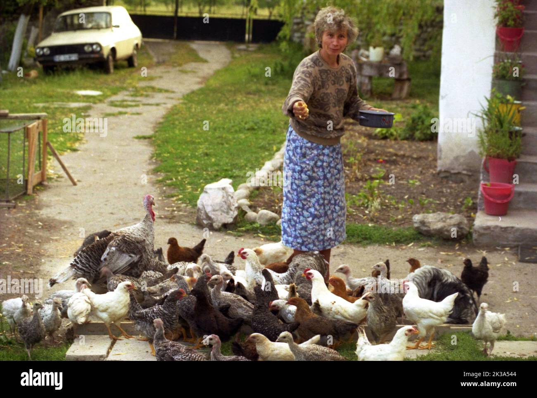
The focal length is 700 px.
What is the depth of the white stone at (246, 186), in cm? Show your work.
Endpoints: (237, 187), (253, 188)
Real size ≈ 21.8 cm
Size in the image = √((253 - 237)² + (188 - 187)²) = 16 px
Depth = focal length × real size / size in the image = 700 × 21.8 / 16 = 953.8 cm
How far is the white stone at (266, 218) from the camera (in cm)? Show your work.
Endpoints: (256, 218), (280, 218)
Real size ≈ 27.4 cm
Size in the image = 280 - 256 = 24 px
Depth = focal length × real size / size in the image = 700 × 27.4 / 24 = 799.2 cm
